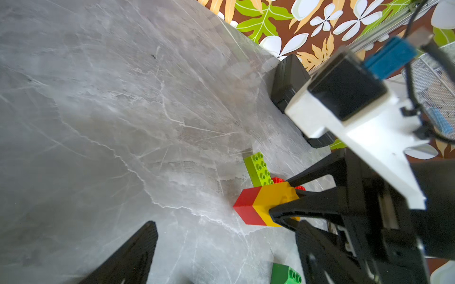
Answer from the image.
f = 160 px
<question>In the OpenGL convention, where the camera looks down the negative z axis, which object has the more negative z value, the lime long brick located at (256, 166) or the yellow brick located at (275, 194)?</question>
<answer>The lime long brick</answer>
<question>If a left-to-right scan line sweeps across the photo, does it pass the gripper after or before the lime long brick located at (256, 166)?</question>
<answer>Before</answer>
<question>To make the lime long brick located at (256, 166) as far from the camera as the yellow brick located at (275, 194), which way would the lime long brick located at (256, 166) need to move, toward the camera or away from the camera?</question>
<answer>Toward the camera</answer>
